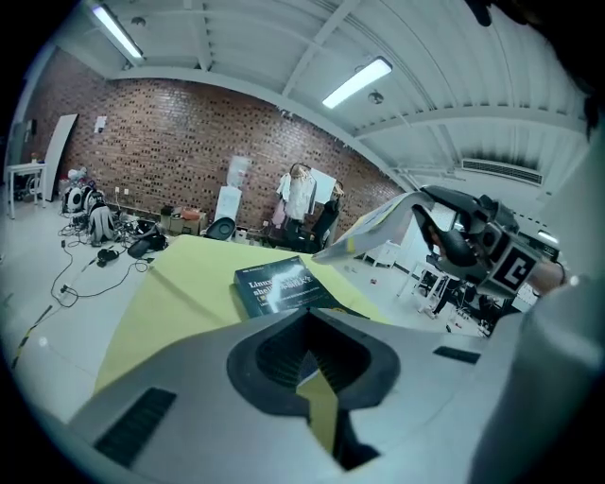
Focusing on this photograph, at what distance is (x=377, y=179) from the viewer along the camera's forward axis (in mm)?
3320

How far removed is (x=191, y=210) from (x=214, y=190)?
0.497 metres

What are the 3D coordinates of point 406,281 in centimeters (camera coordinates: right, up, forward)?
(194.0, -76.4, 230.5)

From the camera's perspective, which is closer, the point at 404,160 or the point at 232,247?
the point at 232,247

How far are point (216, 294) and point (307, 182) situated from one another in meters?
2.155

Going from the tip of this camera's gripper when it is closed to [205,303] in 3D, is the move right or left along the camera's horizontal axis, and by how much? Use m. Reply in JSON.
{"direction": "left", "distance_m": 0.191}

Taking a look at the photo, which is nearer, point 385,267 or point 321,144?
point 321,144

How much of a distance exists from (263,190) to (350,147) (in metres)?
2.130

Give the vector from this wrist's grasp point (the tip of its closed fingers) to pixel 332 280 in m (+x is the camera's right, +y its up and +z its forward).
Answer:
(0.094, -0.091, 0.396)

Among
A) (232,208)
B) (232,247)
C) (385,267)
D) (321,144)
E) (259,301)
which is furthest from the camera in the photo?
(385,267)

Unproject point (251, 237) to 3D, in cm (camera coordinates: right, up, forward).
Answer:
(-95.8, 5.9, 251.4)

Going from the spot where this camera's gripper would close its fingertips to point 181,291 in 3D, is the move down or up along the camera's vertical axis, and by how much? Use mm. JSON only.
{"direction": "down", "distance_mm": 45}

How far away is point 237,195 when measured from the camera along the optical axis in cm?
200.3

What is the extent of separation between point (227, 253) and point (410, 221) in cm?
569.2

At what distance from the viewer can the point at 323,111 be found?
220.8 centimetres

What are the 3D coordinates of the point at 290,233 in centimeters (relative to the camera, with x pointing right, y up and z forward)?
(-21.4, 11.0, 221.7)

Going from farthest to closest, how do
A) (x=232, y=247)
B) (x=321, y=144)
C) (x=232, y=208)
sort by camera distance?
(x=321, y=144) > (x=232, y=208) > (x=232, y=247)

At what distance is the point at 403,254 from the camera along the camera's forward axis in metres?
4.462

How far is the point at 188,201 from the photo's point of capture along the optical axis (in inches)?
77.51

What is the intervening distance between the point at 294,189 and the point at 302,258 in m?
1.863

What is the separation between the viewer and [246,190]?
7.567ft

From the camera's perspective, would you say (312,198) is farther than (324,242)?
No

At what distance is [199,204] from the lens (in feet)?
6.775

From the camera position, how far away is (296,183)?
2.213 m

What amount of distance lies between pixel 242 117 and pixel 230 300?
280.3 cm

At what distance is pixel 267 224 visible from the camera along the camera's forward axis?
2619mm

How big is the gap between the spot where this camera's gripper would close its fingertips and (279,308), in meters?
0.156
